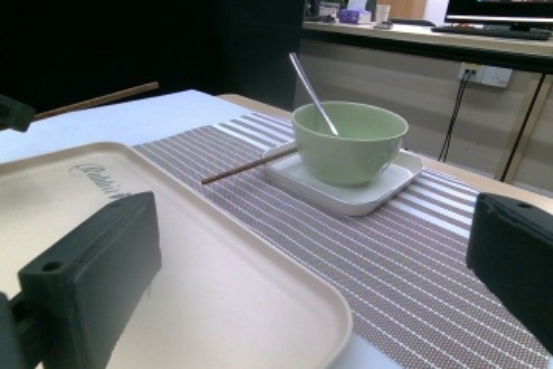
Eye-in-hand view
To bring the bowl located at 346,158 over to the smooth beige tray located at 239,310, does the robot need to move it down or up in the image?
Down
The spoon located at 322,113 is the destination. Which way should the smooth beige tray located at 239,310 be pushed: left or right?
Right
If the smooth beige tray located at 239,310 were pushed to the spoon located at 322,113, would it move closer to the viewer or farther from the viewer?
Farther
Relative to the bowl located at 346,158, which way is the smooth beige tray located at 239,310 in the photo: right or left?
Left
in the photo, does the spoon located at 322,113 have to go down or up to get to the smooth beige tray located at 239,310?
Down
